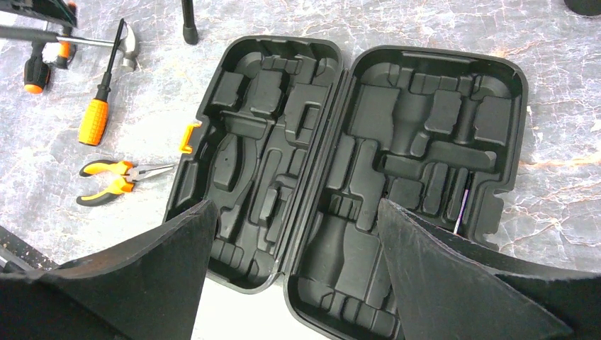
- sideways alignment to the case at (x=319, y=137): right: 2.0 cm
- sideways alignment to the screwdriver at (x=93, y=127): left: 28.0 cm
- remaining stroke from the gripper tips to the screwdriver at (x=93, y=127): 22.7 cm
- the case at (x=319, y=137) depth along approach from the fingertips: 12.1 cm
